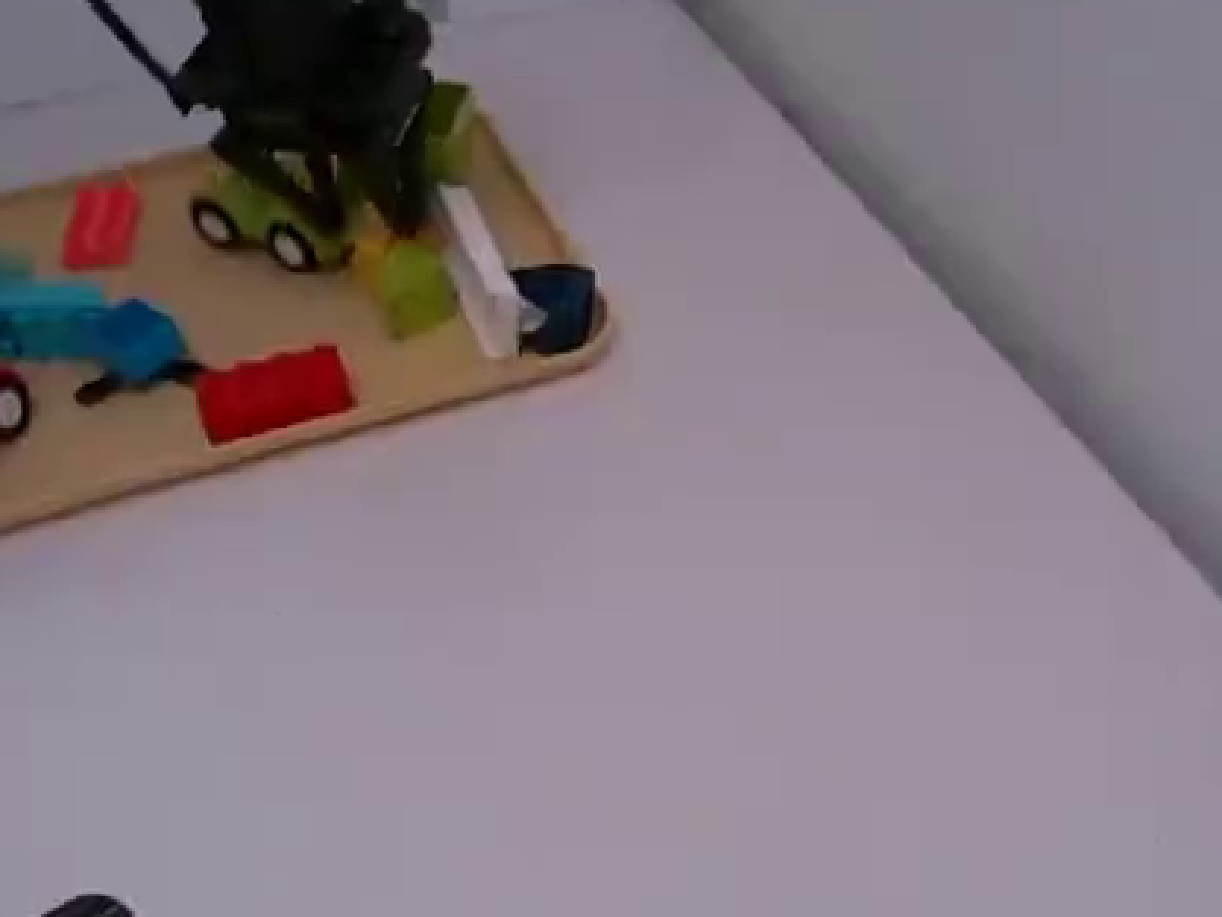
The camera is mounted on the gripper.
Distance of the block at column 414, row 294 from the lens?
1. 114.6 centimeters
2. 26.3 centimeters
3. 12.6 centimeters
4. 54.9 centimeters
4. 54.9 centimeters
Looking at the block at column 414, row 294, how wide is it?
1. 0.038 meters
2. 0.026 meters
1. 0.038 meters
